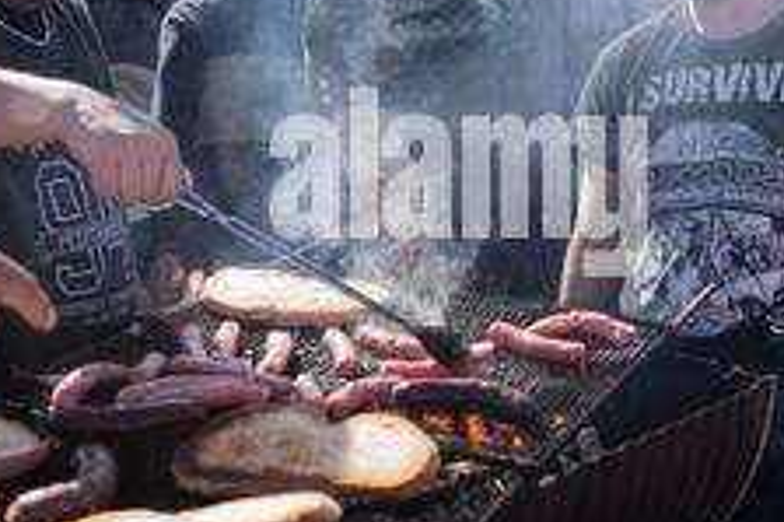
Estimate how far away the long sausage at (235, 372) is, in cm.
251.6
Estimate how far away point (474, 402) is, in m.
2.457
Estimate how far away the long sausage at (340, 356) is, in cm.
285.9
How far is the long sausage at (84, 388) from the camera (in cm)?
237.5
